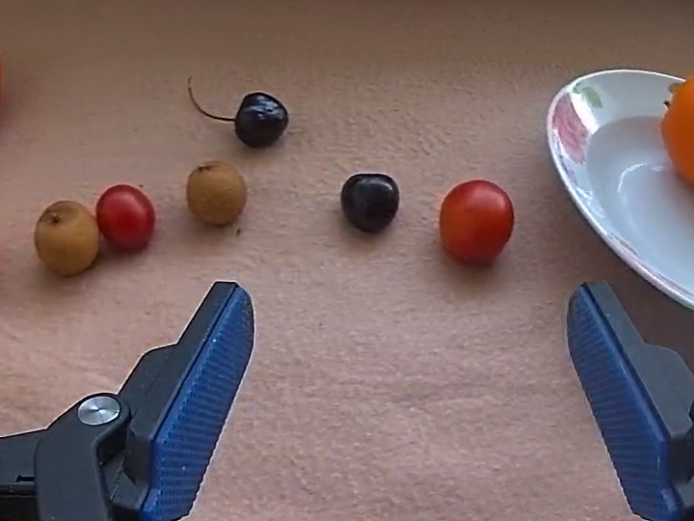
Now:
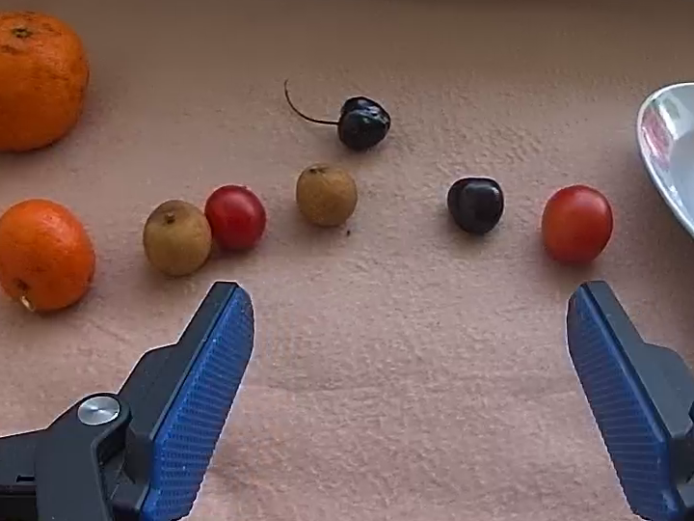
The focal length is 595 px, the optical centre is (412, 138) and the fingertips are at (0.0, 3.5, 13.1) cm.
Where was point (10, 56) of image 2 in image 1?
out of view
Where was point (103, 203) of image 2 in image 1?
[5, 204]
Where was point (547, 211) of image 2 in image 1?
[444, 208]
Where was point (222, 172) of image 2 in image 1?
[119, 171]
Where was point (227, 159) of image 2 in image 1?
[128, 158]
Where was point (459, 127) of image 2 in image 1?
[363, 121]
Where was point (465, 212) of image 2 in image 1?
[357, 209]
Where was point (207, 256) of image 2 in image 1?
[96, 256]
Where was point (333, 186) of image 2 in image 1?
[218, 184]
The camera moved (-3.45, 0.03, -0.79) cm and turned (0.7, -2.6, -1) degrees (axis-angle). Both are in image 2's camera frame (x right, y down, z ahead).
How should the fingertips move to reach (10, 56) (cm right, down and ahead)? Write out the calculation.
In image 1: out of view, so can't triangulate
Depth by eye ~ 21.5 cm
Right of the camera ~ -17.6 cm
Down from the camera ~ -3.6 cm
Offset = (right, down, depth) - fingertips = (-17.6, -3.6, 21.5) - (0.0, 3.5, 13.1) = (-17.6, -7.1, 8.4) cm
If I closed now, would that point be between the fingertips? no
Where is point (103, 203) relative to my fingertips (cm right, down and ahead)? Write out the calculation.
In image 1: (5, 204)
Lens distortion: too large to triangulate
Depth by eye ~ 22.6 cm
Right of the camera ~ -13.0 cm
Down from the camera ~ 2.7 cm
Offset = (right, down, depth) - fingertips = (-13.0, 2.7, 22.6) - (0.0, 3.5, 13.1) = (-13.0, -0.8, 9.5) cm
If I closed now, would that point be between the fingertips? no
